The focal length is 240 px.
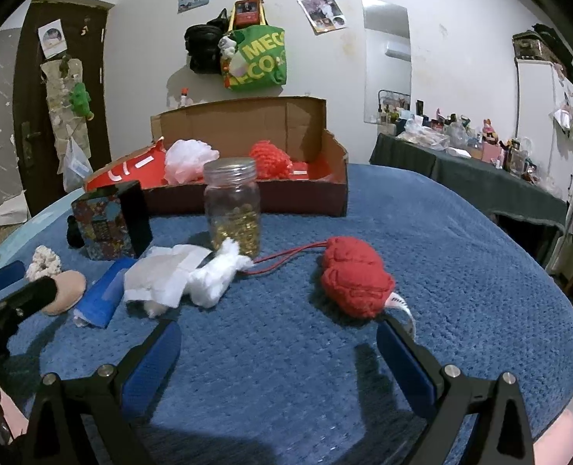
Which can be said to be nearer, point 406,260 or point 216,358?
point 216,358

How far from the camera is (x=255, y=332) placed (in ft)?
0.412

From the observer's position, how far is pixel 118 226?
0.172 m

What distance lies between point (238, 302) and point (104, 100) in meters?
1.908

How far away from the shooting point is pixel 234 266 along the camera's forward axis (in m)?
0.154

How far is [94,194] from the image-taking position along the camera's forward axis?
0.167m

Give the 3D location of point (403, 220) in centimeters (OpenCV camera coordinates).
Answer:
(13.9, -1.6, 25.8)

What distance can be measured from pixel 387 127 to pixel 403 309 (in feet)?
4.486

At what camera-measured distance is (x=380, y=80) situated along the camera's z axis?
1.103 metres

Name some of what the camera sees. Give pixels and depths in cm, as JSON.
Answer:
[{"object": "red knit ball", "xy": [355, 282], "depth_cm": 12.7}]

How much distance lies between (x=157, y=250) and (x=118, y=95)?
68.91 inches

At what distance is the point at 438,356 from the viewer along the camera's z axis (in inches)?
4.03

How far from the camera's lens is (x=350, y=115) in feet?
4.032

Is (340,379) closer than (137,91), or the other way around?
(340,379)

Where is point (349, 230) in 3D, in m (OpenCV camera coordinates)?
(0.063, -0.002, 0.233)

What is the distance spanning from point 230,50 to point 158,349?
4.230ft

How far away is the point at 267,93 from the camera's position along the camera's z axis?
1.190m

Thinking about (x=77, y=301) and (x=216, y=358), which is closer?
(x=216, y=358)
